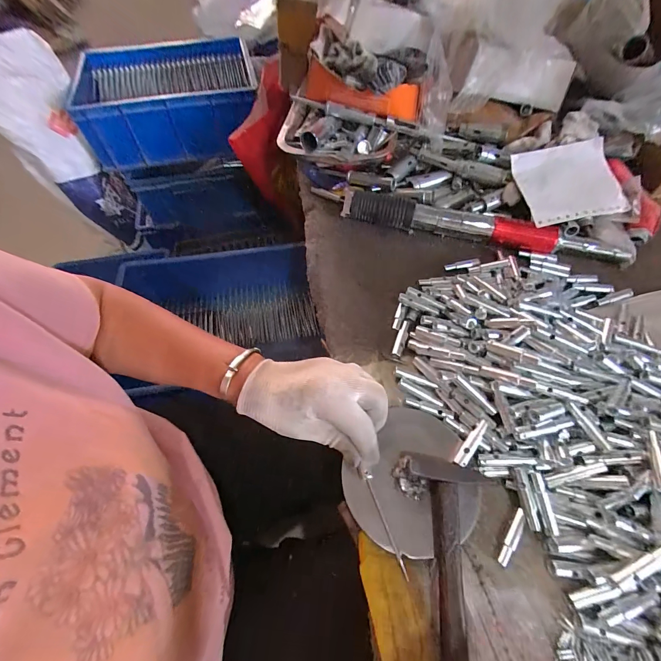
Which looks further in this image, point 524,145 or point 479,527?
point 524,145

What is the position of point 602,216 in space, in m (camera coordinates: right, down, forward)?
(0.382, -0.160, 0.476)

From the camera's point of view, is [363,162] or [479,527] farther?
[363,162]

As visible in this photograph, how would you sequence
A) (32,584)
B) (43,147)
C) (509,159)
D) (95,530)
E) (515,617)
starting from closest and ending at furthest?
1. (32,584)
2. (95,530)
3. (515,617)
4. (509,159)
5. (43,147)

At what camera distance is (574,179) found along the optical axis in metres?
0.479

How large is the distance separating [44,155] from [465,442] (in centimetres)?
106.8

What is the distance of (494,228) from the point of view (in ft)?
1.604

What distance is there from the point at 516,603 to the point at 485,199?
1.594 ft

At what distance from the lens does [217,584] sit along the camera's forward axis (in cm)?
30.7

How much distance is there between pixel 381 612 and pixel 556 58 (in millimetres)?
721

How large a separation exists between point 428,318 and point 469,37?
0.430m

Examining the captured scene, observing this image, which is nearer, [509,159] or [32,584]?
[32,584]

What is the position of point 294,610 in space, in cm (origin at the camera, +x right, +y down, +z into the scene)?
(-4.8, 38.2, 46.3)

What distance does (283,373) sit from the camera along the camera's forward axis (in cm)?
31.8

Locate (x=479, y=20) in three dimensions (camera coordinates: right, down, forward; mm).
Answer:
(209, -434, 476)

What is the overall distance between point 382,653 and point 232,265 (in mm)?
660

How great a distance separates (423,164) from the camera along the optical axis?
528 millimetres

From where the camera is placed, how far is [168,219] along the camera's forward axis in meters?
0.960

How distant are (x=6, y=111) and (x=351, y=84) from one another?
776 mm

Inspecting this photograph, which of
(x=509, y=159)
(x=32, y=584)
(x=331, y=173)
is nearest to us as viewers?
(x=32, y=584)

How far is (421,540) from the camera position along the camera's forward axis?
0.291 meters

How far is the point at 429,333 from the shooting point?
1.266ft

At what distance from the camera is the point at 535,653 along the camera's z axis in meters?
0.262
